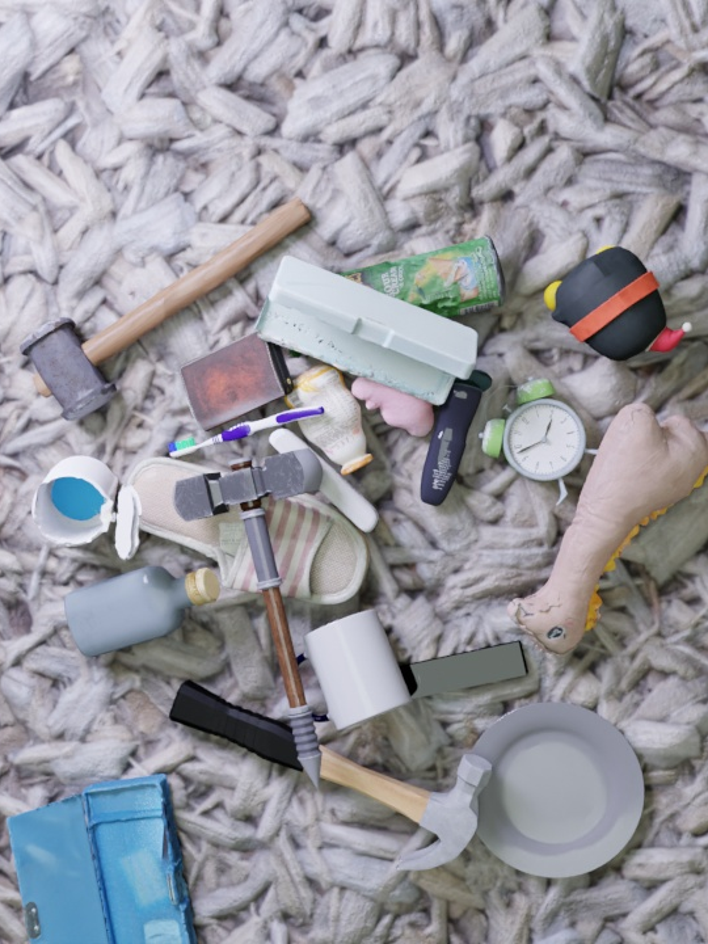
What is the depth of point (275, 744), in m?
1.198
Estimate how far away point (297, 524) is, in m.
1.188
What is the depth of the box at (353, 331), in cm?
112.3
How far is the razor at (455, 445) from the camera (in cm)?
118.9
